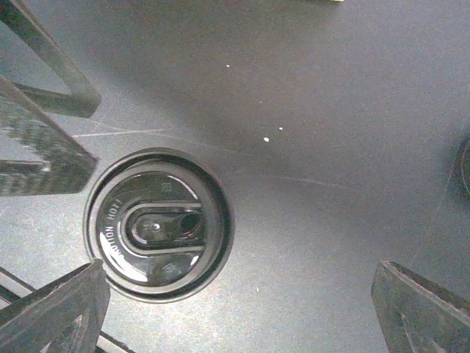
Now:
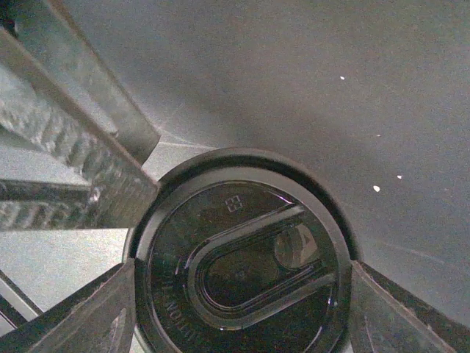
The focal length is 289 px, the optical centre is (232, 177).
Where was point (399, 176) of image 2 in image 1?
[280, 128]
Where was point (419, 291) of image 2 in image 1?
[312, 207]
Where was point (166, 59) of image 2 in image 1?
[96, 73]
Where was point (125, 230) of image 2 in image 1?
[84, 206]
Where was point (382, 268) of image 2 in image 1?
[282, 196]
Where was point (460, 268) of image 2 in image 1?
[336, 185]
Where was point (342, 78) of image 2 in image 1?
[228, 66]
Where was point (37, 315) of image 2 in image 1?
[22, 288]
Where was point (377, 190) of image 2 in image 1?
[267, 140]
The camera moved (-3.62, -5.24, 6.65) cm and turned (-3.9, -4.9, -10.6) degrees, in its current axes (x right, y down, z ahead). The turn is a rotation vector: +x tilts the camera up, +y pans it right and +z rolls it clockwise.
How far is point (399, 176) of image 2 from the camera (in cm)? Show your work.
In image 1: (280, 128)
Lens distortion: small
Corrected for the turn = (280, 128) rotated by (3.9, 4.9, 10.6) degrees = (317, 119)
Shift in x = 317 − 399 = -82 px
Pixels from centre = 317 − 232 = 85 px
Depth = (focal length × move right − pixels from centre × move ahead) ÷ shift = (289 × (-3.62) − 85 × 6.65) ÷ (-82) = (-1046.18 − 565.25) ÷ (-82) = -1611.43 ÷ (-82) = 19.7 cm
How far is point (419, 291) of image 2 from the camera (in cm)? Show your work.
In image 1: (312, 207)
Lens distortion: small
Corrected for the turn = (312, 207) rotated by (3.9, 4.9, 10.6) degrees = (333, 205)
Shift in x = 333 − 419 = -86 px
Pixels from centre = 333 − 232 = 101 px
Depth = (focal length × move right − pixels from centre × move ahead) ÷ shift = (289 × (-3.62) − 101 × 6.65) ÷ (-86) = (-1046.18 − 671.65) ÷ (-86) = -1717.83 ÷ (-86) = 20.0 cm
